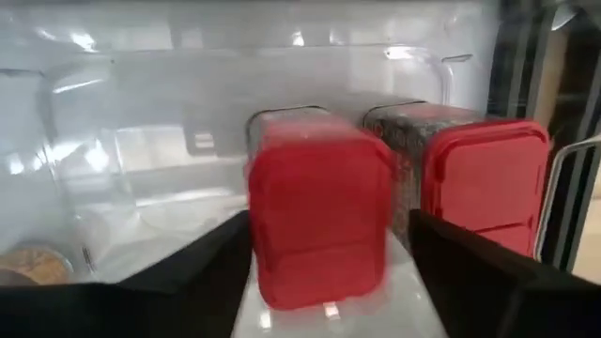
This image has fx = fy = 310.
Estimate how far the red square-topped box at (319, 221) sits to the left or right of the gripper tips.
Close to 6 mm left.
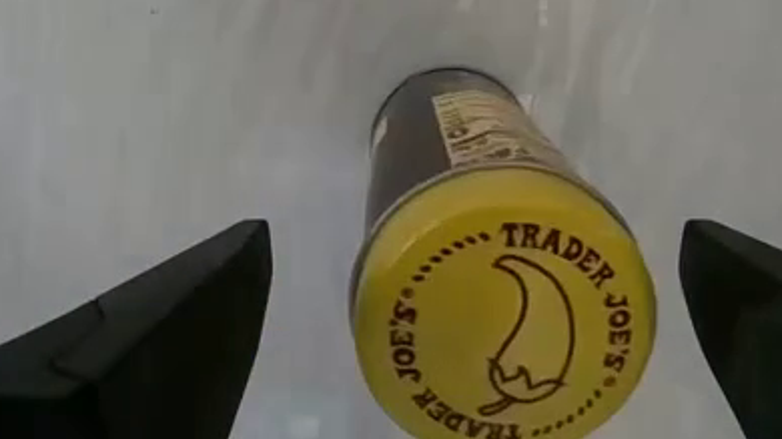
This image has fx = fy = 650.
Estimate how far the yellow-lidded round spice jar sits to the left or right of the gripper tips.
Close to 2 mm right.
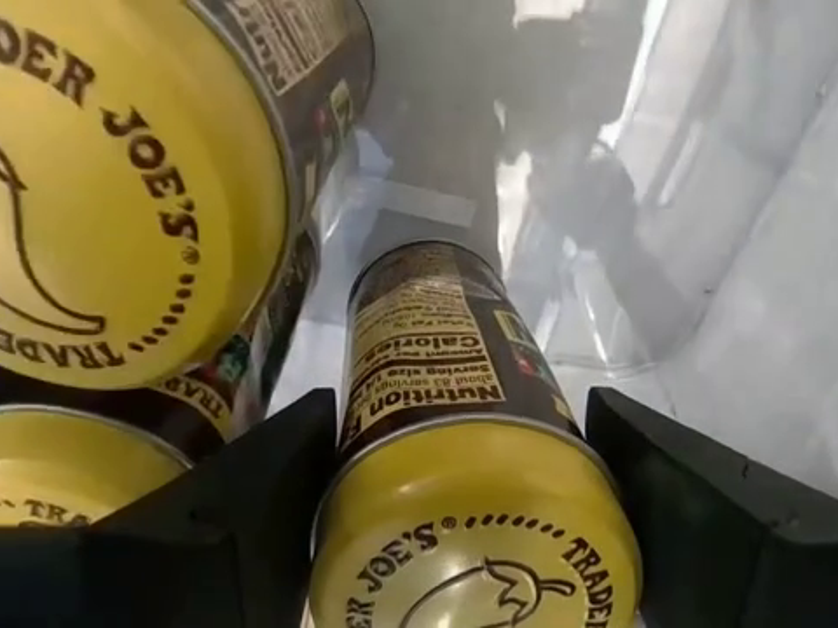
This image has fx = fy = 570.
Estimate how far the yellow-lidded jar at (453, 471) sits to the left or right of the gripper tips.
Close to 5 mm left.
